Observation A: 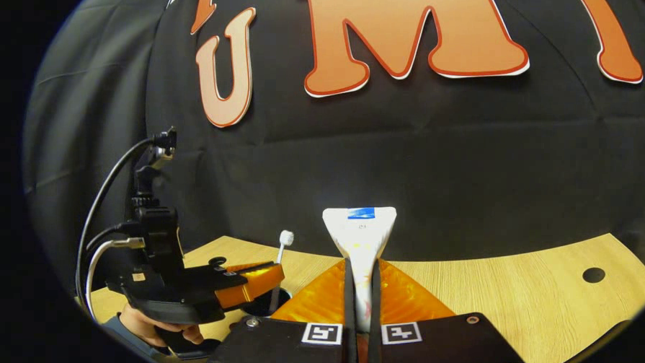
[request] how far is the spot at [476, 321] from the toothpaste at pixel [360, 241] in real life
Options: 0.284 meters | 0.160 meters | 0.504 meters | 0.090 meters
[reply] 0.090 meters
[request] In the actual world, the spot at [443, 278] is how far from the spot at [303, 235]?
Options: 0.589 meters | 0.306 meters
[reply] 0.306 meters
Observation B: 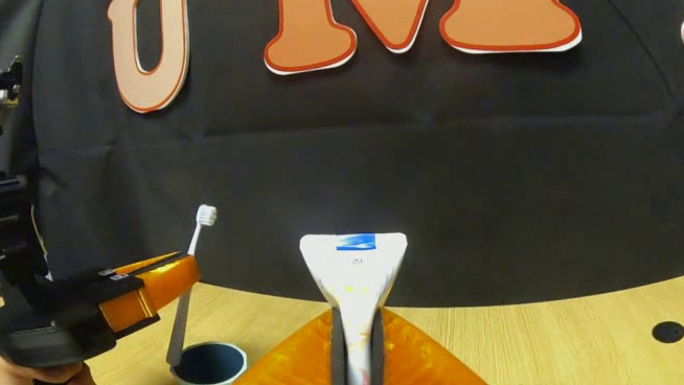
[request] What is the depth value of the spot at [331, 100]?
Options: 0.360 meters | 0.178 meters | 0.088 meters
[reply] 0.360 meters
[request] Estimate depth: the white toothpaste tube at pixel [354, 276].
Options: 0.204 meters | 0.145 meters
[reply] 0.145 meters
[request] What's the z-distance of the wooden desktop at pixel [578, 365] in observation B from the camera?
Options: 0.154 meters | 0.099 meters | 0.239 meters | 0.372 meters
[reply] 0.239 meters
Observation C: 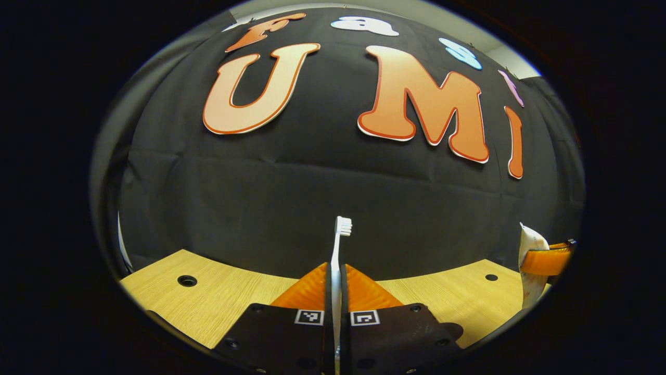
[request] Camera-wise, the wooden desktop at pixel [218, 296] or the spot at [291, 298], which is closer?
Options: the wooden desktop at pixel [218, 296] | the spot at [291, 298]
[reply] the spot at [291, 298]
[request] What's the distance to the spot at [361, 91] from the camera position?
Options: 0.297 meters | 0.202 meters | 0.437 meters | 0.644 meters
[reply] 0.297 meters
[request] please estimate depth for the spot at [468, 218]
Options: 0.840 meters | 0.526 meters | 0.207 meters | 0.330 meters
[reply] 0.330 meters
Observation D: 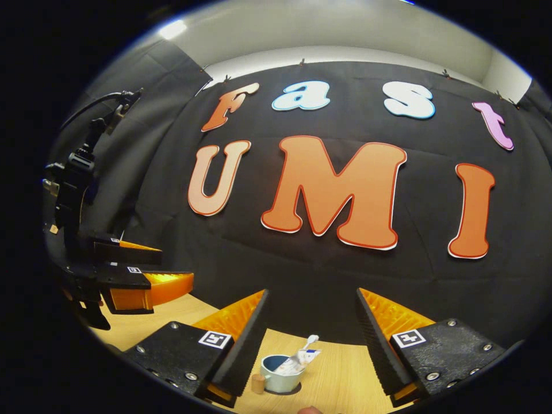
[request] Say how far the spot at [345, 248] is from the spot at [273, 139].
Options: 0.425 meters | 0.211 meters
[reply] 0.425 meters
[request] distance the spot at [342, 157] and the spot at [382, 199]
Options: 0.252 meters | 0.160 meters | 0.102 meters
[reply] 0.160 meters
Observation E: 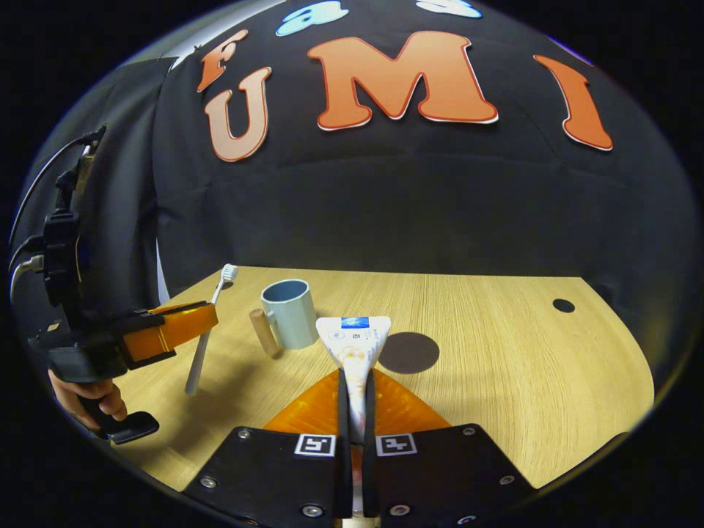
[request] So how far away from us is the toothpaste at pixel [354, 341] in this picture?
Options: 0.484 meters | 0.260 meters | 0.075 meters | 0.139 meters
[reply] 0.139 meters
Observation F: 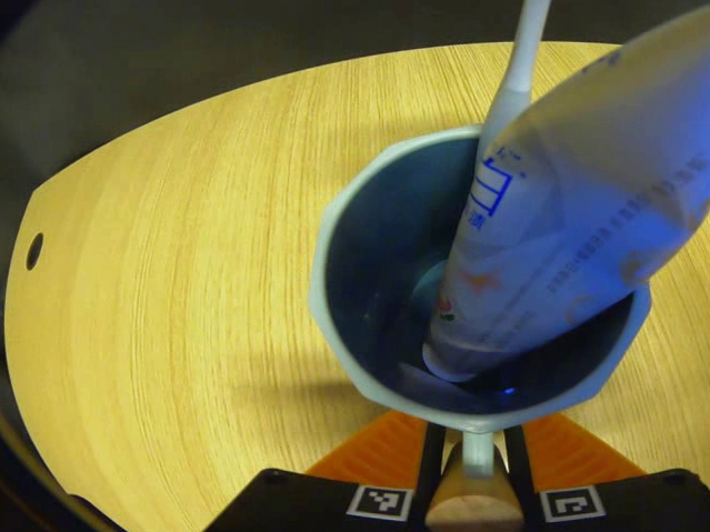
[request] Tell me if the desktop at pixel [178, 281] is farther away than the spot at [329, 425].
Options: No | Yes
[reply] Yes
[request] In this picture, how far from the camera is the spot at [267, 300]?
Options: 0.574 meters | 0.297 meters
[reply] 0.297 meters
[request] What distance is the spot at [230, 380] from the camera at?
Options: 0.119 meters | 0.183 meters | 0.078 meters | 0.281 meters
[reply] 0.281 meters
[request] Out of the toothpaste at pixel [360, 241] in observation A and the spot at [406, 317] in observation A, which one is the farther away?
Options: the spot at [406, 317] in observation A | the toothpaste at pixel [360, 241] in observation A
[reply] the toothpaste at pixel [360, 241] in observation A
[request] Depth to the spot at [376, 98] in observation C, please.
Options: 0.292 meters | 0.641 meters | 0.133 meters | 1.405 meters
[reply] 0.292 meters
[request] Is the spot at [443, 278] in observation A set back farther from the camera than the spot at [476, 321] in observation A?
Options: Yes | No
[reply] Yes
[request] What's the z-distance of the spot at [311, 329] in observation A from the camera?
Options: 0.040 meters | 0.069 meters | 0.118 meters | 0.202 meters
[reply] 0.069 meters
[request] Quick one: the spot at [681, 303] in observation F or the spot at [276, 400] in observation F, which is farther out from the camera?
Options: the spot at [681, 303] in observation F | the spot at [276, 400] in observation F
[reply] the spot at [276, 400] in observation F
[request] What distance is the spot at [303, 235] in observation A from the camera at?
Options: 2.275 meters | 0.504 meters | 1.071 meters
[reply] 0.504 meters
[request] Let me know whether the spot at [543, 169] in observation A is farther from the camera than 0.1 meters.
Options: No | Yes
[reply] Yes
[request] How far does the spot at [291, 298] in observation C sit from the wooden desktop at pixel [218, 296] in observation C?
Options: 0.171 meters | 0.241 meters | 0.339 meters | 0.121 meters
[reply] 0.339 meters
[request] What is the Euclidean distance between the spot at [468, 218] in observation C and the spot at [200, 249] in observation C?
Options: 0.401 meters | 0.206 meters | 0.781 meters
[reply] 0.781 meters
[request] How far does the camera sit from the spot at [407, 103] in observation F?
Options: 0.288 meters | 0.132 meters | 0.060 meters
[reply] 0.288 meters
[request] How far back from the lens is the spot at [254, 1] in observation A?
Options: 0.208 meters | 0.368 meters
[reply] 0.368 meters
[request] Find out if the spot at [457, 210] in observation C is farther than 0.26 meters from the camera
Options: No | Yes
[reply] Yes
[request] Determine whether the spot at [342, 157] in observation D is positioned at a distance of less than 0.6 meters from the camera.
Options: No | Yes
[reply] Yes
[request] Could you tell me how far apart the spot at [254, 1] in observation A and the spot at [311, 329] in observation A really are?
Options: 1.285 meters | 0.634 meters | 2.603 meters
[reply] 0.634 meters
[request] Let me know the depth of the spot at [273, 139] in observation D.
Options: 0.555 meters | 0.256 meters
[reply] 0.555 meters
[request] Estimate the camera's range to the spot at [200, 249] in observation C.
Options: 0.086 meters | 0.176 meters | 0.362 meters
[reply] 0.362 meters
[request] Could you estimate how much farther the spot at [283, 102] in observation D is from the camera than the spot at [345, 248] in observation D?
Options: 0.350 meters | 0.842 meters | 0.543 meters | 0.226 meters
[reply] 0.226 meters
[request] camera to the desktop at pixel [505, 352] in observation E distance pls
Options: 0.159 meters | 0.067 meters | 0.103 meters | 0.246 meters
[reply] 0.246 meters
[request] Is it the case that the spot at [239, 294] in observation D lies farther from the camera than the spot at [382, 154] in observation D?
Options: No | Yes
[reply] Yes
